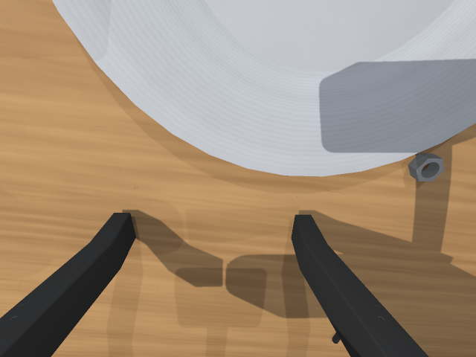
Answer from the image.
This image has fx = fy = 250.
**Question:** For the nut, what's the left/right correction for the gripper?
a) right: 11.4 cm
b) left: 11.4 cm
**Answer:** a)

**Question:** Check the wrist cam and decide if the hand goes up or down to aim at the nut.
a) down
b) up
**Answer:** b)

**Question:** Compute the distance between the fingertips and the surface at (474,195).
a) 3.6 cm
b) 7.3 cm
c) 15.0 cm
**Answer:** c)

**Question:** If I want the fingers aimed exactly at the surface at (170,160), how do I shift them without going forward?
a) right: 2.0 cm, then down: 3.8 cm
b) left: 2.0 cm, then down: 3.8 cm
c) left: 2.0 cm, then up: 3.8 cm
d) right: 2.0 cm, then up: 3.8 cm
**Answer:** c)

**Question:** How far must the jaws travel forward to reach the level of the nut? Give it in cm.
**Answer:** 0.7 cm

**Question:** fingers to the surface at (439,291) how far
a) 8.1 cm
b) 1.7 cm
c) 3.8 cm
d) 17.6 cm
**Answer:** d)

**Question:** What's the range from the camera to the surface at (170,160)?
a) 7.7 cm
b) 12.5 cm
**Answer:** b)

